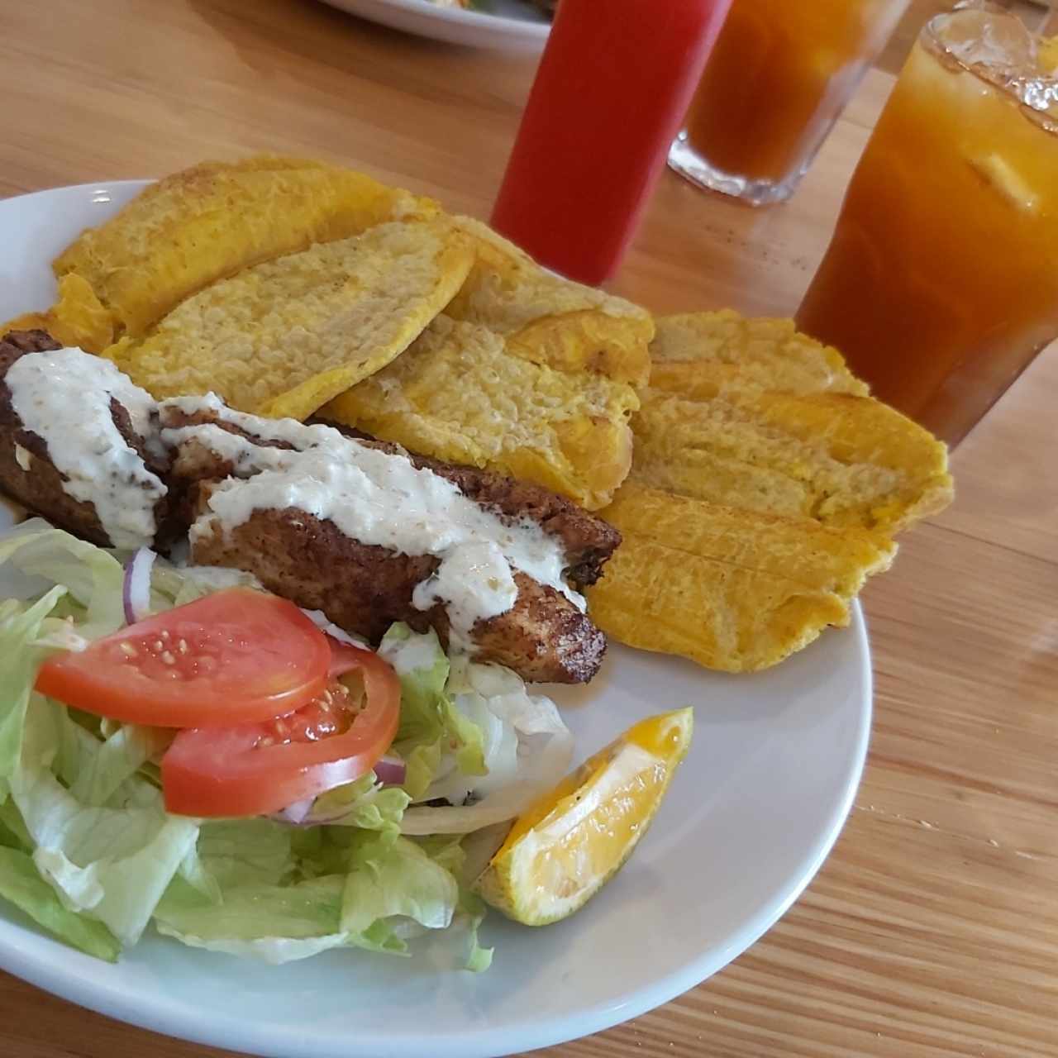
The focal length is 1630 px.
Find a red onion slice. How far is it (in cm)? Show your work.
Position in the image: (305, 807)
Endpoints: (278, 822), (405, 765)
Span in the image = √((405 − 278)² + (822 − 765)²) = 139 px
True span ≈ 3.3 cm
Depth = focal length × true span ÷ span in the image = 1630 × 3.3 ÷ 139 = 38.7 cm
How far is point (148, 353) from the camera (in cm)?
45.3
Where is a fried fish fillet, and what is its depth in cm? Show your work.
Position in the image: (386, 571)
Endpoints: (177, 489), (602, 635)
Span in the image = √((602 − 177)² + (635 − 489)²) = 449 px
True span ≈ 11.2 cm
Depth = focal length × true span ÷ span in the image = 1630 × 11.2 ÷ 449 = 40.7 cm
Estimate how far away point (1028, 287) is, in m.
0.533
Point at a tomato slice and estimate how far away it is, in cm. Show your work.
Position in the image: (197, 664)
Endpoints: (36, 686), (328, 648)
Span in the image = √((328 − 36)² + (686 − 648)²) = 294 px
True span ≈ 6.6 cm
Depth = focal length × true span ÷ span in the image = 1630 × 6.6 ÷ 294 = 36.6 cm
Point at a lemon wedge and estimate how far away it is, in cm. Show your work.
Position in the image: (586, 823)
Endpoints: (503, 912), (692, 713)
Span in the image = √((692 − 503)² + (912 − 713)²) = 274 px
True span ≈ 6.3 cm
Depth = focal length × true span ÷ span in the image = 1630 × 6.3 ÷ 274 = 37.5 cm
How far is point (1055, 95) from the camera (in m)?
0.511
